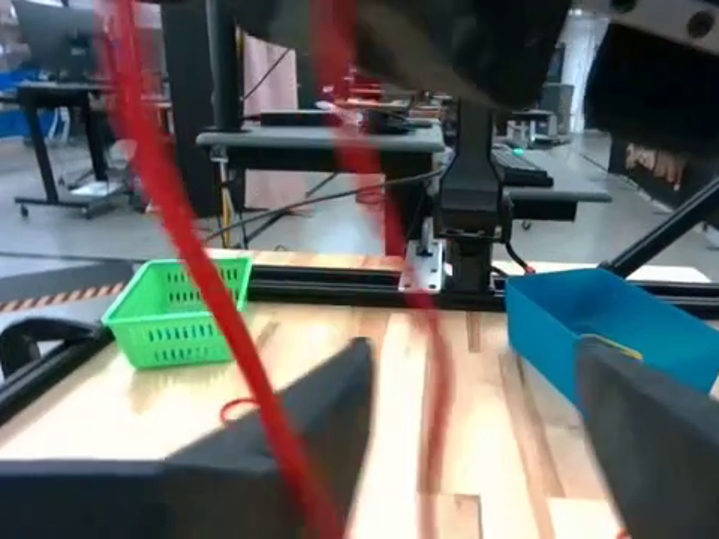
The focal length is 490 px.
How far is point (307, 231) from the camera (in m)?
3.395
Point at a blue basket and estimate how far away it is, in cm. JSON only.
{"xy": [566, 306], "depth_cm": 53.6}
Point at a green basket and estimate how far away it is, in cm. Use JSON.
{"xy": [161, 322], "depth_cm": 41.9}
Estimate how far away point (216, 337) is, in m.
0.440
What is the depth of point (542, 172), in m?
0.959
